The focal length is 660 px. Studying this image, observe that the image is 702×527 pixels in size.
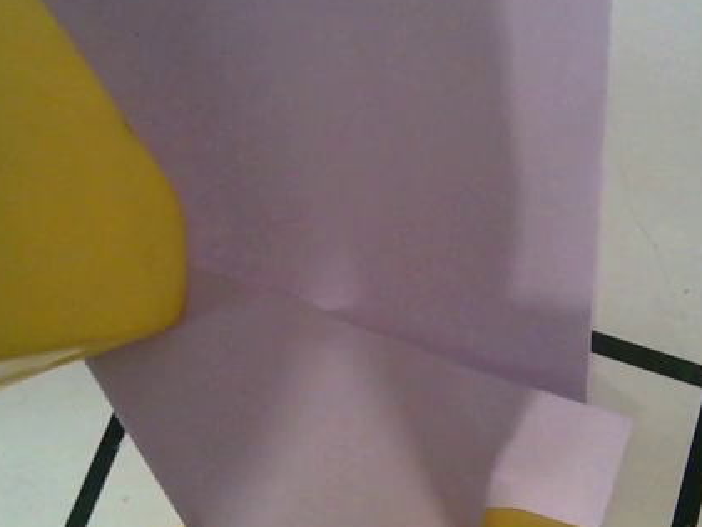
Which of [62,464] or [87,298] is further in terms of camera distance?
[62,464]

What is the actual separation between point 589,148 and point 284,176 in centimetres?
5.9

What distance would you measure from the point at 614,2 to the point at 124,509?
139 millimetres

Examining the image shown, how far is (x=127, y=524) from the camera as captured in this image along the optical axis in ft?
0.379

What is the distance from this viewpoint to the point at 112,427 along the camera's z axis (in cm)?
12.1

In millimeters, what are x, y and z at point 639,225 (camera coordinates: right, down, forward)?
(54, -7, 124)

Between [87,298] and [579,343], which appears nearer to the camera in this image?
[87,298]

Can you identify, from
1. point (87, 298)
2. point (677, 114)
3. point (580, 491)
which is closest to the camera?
point (87, 298)

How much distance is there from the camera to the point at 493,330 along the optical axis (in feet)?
0.391

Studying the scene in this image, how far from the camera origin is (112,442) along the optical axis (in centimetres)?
12.0

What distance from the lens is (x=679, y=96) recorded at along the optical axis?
132mm

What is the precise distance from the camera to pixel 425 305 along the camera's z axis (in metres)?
0.120

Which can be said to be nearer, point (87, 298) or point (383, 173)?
point (87, 298)

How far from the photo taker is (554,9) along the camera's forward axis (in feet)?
0.457

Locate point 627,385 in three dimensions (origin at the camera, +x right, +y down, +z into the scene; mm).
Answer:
(49, 22, 116)

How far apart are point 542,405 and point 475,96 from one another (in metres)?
0.061

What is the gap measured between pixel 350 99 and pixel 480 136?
26 millimetres

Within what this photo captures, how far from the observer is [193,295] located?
81 millimetres

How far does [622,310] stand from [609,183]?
25 mm

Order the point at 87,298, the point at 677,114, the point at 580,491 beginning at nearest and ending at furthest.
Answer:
1. the point at 87,298
2. the point at 580,491
3. the point at 677,114

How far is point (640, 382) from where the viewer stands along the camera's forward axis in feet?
0.380

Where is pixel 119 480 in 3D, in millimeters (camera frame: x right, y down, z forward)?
(-42, 40, 118)
